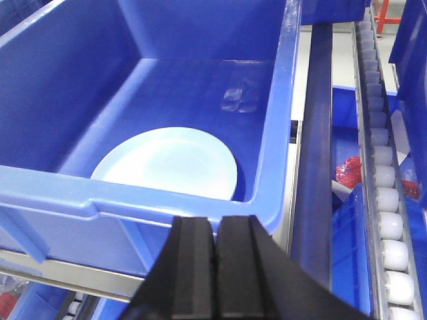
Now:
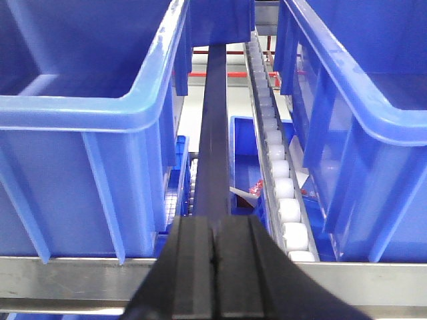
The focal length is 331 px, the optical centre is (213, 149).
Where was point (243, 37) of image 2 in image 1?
[354, 16]
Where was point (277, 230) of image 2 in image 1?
[381, 280]
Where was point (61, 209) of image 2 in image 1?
hidden
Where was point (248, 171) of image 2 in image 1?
[337, 144]
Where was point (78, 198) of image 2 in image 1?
hidden
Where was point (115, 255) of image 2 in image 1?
hidden
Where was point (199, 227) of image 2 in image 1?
on the gripper
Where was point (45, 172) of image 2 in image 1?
hidden
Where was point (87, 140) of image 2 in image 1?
hidden
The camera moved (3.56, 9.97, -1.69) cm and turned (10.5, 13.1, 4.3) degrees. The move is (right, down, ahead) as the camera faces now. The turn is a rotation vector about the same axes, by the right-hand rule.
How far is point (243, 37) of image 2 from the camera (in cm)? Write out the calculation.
In image 1: (354, 16)
Lens distortion: small
With the camera's turn undone = (354, 16) rotated by (-10.5, -13.1, -4.3) degrees = (259, 82)
Parallax in y = 82 - 37 = 45 px
Pixels from centre = 82 - 149 = -67 px
Depth = (focal length * move down - pixels from centre * move ahead) / parallax = (331 * 9.97 - (-67) * (-1.69)) / 45 = (3300.07 - 113.23) / 45 = 3186.84 / 45 = 70.8 cm
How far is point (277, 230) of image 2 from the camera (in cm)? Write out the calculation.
In image 1: (381, 280)
Lens distortion: small
With the camera's turn undone = (381, 280) rotated by (-10.5, -13.1, -4.3) degrees = (316, 330)
Parallax in y = 330 - 230 = 100 px
Pixels from centre = 330 - 149 = 181 px
Depth = (focal length * move down - pixels from centre * move ahead) / parallax = (331 * 9.97 - 181 * (-1.69)) / 100 = (3300.07 - (-305.89)) / 100 = 3605.96 / 100 = 36.1 cm
